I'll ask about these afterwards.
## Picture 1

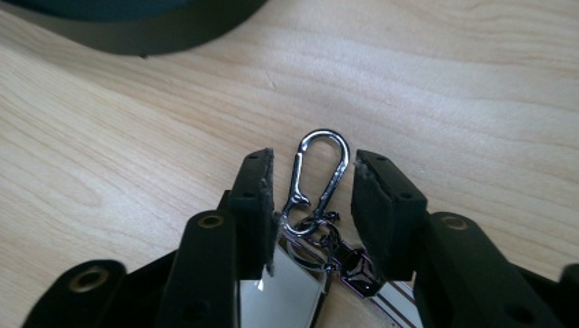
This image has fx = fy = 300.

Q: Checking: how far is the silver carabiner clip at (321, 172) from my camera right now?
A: about 0.129 metres
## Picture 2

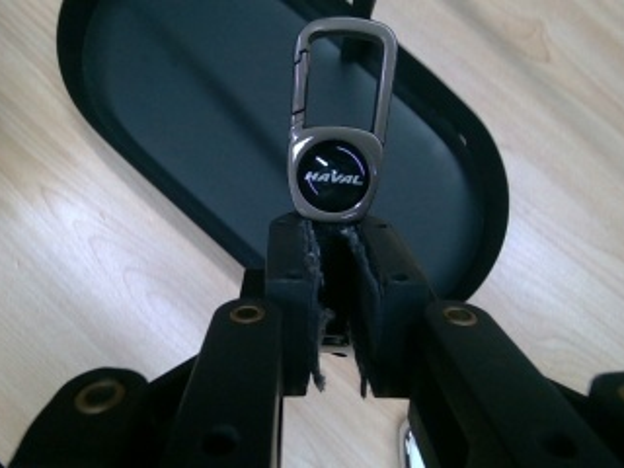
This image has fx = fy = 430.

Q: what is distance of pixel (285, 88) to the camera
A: about 0.270 metres
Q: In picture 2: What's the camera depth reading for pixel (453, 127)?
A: about 0.269 metres
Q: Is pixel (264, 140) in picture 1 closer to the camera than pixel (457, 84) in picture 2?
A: yes
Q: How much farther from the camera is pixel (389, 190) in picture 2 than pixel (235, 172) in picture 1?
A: 0.140 metres
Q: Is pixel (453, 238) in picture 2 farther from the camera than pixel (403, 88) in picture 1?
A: yes
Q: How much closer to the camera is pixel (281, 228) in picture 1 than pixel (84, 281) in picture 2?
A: 0.140 metres
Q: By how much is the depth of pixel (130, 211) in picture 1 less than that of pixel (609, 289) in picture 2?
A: 0.145 metres
